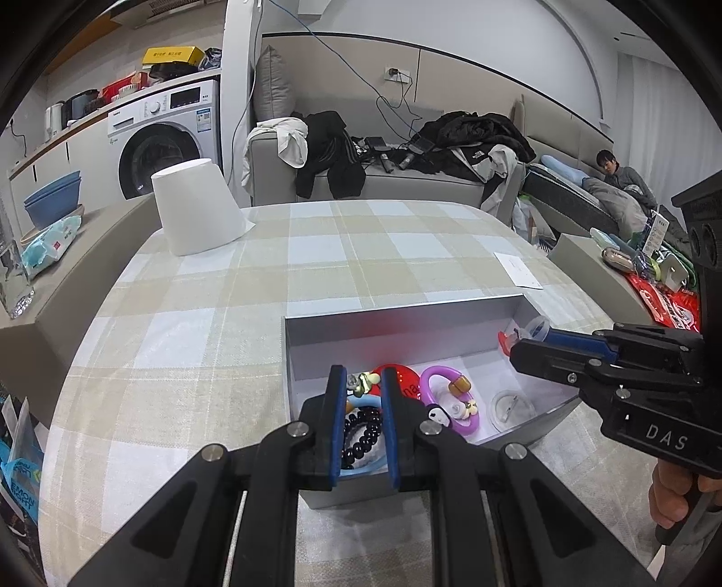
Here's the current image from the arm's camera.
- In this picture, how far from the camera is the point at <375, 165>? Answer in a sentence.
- The image puts the point at <375, 165> at a depth of 115.2 cm.
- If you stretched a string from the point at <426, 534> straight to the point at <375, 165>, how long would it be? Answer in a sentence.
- From the point at <426, 534> to the point at <375, 165> it is 129.6 cm.
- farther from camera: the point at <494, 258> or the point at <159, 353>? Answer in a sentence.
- Between the point at <494, 258> and the point at <159, 353>, the more distant from the lens is the point at <494, 258>.
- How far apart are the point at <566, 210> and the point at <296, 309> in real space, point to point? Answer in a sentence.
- The point at <566, 210> and the point at <296, 309> are 195.2 cm apart.
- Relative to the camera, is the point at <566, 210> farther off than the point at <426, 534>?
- Yes
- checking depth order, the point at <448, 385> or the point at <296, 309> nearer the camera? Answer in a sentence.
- Between the point at <448, 385> and the point at <296, 309>, the one more in the foreground is the point at <448, 385>.
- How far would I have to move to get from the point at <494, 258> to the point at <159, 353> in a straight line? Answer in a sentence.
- The real-world distance between the point at <494, 258> and the point at <159, 353> is approximately 42.9 cm.
